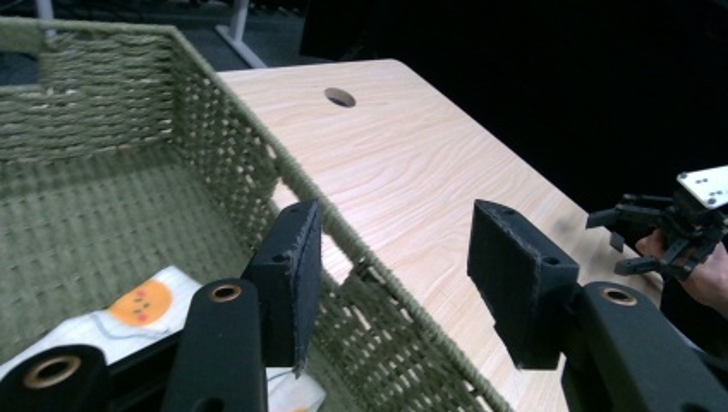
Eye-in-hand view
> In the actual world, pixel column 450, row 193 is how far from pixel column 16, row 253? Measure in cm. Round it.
43
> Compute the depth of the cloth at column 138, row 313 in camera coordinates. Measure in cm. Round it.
23
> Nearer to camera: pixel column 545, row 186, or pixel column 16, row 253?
pixel column 16, row 253
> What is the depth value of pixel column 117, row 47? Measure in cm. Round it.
27
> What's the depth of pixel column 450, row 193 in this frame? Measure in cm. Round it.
50
